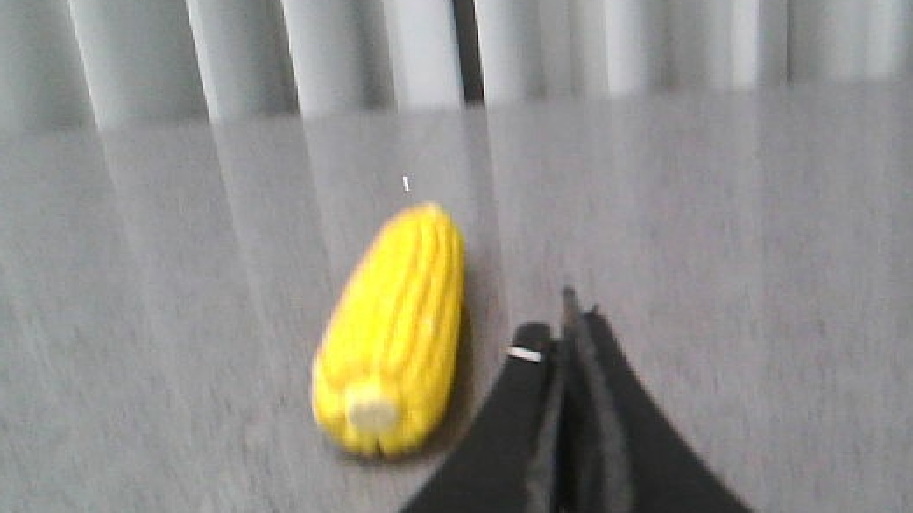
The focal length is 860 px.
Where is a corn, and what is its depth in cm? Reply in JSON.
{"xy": [389, 344], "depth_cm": 31.4}
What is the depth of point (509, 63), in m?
0.787
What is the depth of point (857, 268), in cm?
42.9
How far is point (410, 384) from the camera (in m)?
0.307
